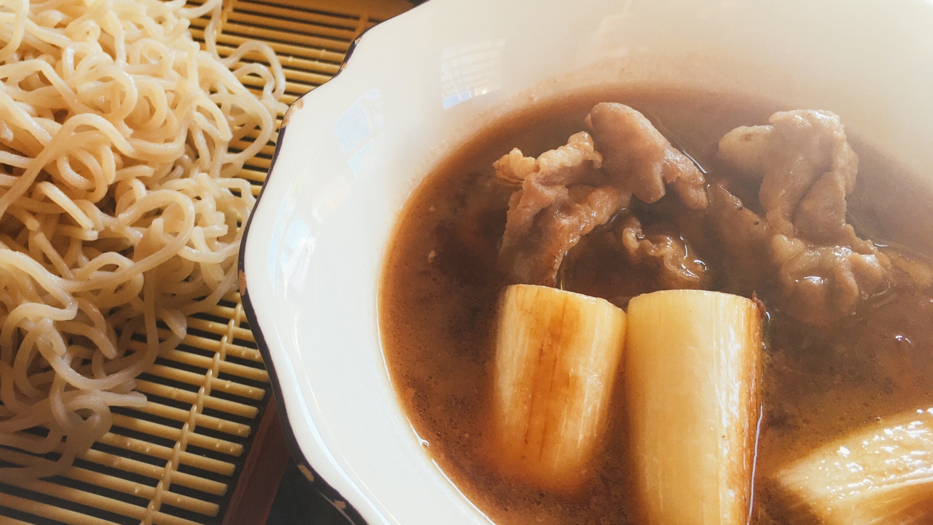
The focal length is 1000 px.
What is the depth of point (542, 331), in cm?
15.1
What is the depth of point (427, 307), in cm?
16.3
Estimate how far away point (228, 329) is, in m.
0.19
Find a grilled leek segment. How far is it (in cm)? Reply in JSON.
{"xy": [694, 414], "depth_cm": 14.4}
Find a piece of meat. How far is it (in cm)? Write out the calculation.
Pixel: (798, 214)
Opposite edges: (769, 122), (838, 318)
Span in the image = sqrt((838 - 769)^2 + (318 - 122)^2) = 208 px
Actual span ≈ 3.4 cm
Distance from the camera = focal length * actual span / span in the image = 1000 * 3.4 / 208 = 16.3 cm
